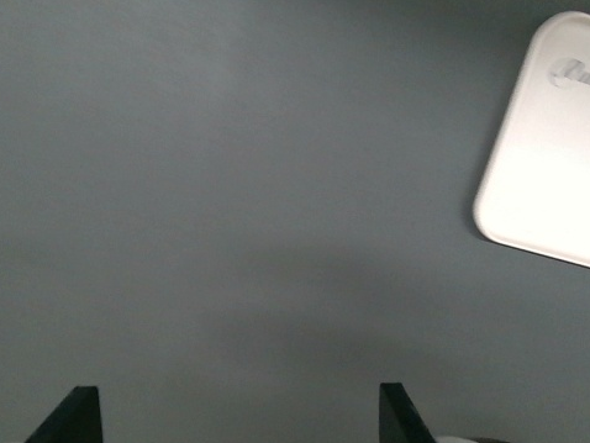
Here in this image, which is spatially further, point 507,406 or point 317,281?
point 507,406

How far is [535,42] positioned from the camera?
0.465 m

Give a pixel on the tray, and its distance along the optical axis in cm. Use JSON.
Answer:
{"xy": [584, 143], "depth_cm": 48.5}

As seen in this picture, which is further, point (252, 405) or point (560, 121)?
point (252, 405)

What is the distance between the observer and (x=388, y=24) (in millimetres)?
456

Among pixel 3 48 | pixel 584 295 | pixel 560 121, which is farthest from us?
pixel 584 295

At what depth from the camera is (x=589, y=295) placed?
0.517 m

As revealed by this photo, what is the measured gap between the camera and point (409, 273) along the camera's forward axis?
19.74 inches

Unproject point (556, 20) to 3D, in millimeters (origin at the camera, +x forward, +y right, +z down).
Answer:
(462, 244, -188)

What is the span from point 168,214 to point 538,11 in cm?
40.3

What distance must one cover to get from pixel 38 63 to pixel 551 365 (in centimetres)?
61.3

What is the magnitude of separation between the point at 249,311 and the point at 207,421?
0.139 meters

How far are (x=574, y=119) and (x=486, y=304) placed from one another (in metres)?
0.203

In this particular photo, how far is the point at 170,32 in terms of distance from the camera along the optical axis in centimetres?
44.6

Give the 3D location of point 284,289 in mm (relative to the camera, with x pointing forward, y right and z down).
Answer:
(498, -11, 71)

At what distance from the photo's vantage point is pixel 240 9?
44.6 cm

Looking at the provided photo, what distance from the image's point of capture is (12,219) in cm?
47.0

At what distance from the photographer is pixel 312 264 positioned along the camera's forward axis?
1.623ft
